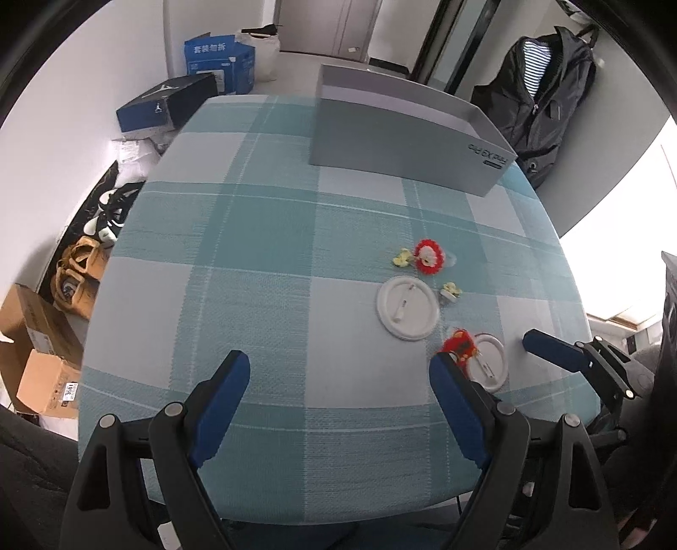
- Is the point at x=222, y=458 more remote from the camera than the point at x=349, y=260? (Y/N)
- N
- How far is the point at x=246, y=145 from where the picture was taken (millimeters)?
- roughly 194 millimeters
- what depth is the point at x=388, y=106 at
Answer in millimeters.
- roughly 224 millimeters
